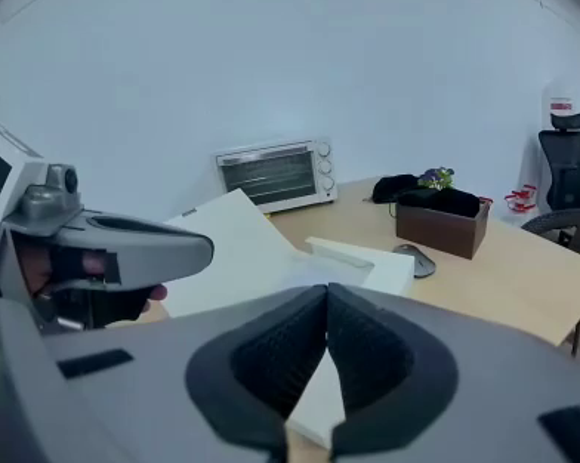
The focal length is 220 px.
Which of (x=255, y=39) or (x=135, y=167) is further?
(x=135, y=167)

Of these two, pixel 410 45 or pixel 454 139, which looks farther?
pixel 454 139

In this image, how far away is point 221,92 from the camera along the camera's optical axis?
0.846 meters

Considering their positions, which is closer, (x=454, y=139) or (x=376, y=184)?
(x=376, y=184)

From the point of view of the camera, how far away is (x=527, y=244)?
357 mm

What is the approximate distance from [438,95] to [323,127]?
73.7 centimetres

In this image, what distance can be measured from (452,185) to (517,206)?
3.425ft

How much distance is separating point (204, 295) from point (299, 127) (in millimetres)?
805

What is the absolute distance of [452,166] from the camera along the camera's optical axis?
1123mm

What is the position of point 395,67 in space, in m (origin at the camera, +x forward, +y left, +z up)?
(0.846, -0.526, 0.821)

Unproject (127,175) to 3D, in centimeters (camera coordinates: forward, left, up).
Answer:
(95.6, 78.3, 22.7)

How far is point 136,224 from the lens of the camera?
17.8cm

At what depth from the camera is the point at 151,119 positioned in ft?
2.833

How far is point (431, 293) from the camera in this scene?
35.8 centimetres

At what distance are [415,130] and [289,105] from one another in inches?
27.70

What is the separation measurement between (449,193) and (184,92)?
3.549 ft

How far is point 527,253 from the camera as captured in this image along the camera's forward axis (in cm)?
33.7

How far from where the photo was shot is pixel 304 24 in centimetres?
73.4

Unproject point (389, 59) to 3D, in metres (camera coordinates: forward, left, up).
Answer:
(0.828, -0.488, 0.850)

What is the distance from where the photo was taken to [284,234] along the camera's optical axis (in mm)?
693

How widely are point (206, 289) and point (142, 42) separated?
3.581 ft
